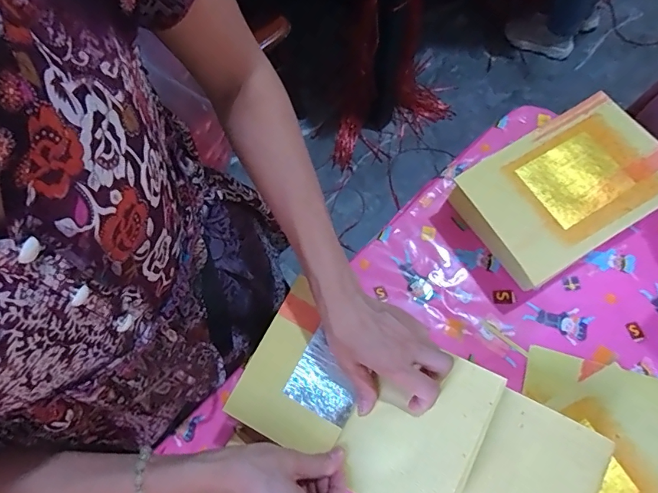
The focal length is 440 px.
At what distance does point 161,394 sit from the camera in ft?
1.499

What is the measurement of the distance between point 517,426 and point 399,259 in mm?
240

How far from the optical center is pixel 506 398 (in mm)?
480

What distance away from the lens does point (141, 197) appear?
23.6cm

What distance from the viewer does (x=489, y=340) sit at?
0.564 m

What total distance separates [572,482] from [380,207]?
1.073 m

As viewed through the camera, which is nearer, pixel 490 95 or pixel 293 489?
pixel 293 489

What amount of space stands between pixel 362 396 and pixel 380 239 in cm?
24.0

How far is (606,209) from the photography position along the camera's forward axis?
524mm

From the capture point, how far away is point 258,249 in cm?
56.0

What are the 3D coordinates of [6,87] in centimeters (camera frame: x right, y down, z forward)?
(-12.7, -6.3, 16.8)

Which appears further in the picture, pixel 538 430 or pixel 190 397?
pixel 190 397

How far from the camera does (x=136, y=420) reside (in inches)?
19.37

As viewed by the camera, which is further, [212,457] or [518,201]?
[518,201]

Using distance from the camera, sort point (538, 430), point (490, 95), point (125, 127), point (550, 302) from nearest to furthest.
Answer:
point (125, 127), point (538, 430), point (550, 302), point (490, 95)

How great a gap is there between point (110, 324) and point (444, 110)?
4.780ft

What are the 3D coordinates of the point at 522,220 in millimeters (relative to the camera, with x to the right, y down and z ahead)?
(225, -31, 525)

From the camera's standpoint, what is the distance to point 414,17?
3.601ft

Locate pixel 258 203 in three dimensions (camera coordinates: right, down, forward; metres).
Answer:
(-0.086, -0.052, 0.535)

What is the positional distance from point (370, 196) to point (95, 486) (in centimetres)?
121.4

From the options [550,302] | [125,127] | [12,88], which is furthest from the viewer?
[550,302]

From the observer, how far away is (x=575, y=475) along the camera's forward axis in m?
0.435

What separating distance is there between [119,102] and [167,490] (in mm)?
311
